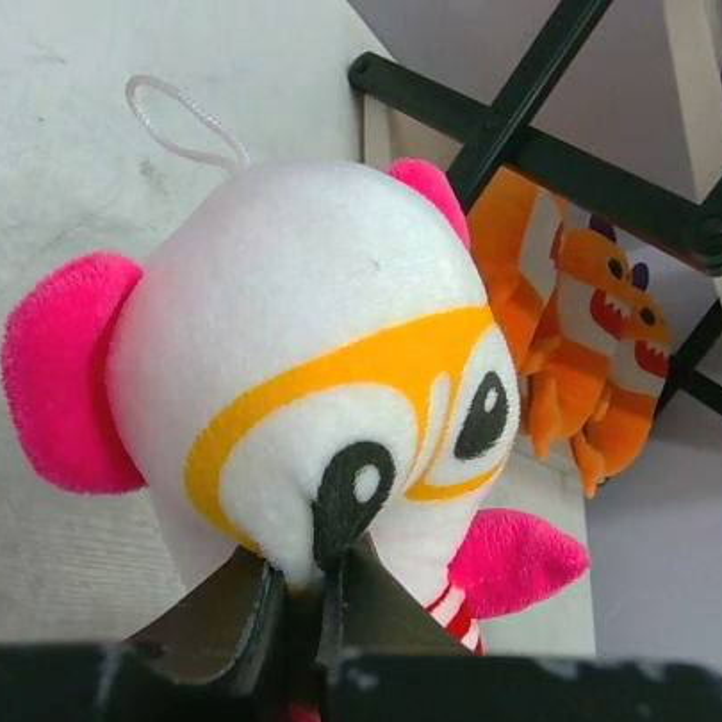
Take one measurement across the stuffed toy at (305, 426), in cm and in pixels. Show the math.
Actual span ≈ 8.0 cm
Edge pixels: (128, 491), (507, 353)
Span in the image = √((507 − 128)² + (491 − 353)²) = 403 px
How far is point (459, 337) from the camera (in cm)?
12.8
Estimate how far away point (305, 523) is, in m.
0.10
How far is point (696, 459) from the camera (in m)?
0.80
